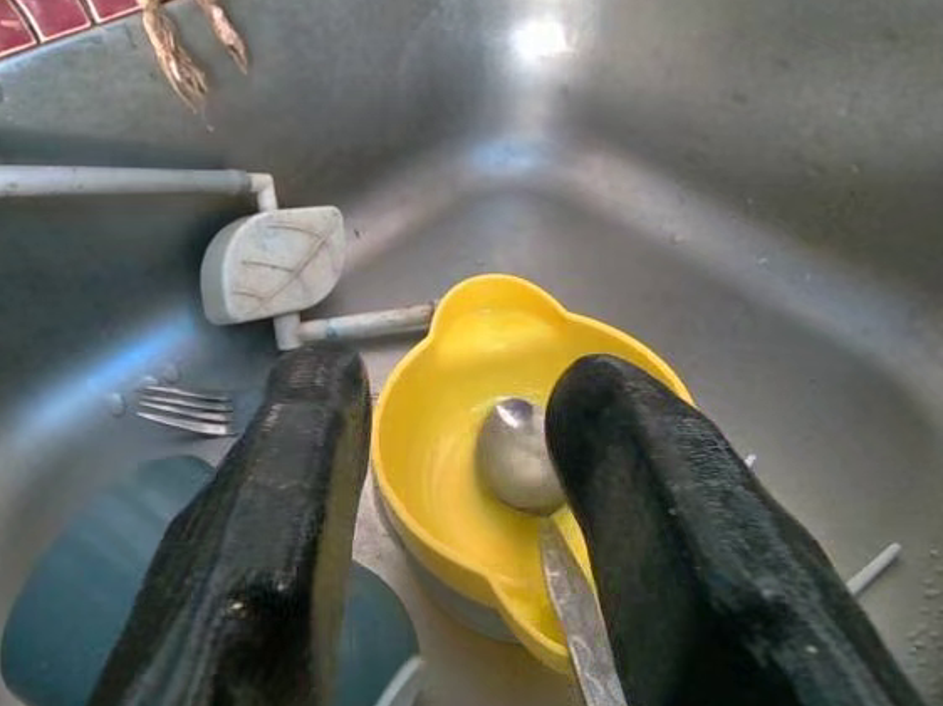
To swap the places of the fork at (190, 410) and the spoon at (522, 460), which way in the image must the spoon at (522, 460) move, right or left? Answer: left
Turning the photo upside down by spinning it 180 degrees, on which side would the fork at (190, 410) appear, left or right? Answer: right
